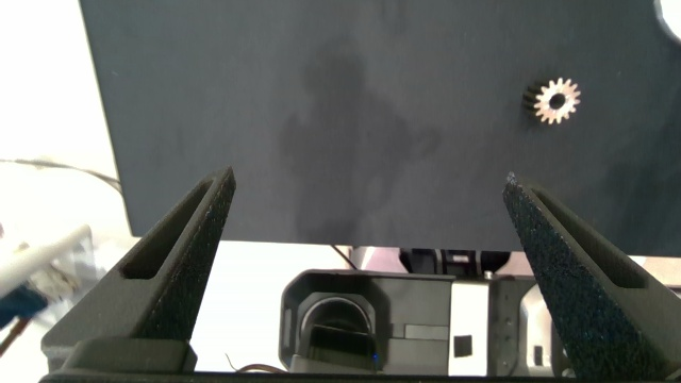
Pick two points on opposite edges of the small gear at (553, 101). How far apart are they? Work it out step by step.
Actual size ≈ 4.0 cm
Edge pixels: (548, 83), (560, 123)
Apparent size = √((560 - 548)² + (123 - 83)²) = 42 px
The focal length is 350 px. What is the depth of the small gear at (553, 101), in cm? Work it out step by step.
Distance from the camera = focal length × actual size / apparent size = 350 × 4.0 / 42 = 33.3 cm
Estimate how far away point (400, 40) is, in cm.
32.7
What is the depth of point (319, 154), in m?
0.371
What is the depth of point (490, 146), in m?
0.364
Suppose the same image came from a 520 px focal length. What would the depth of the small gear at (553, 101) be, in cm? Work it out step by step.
Distance from the camera = focal length × actual size / apparent size = 520 × 4.0 / 42 = 49.5 cm
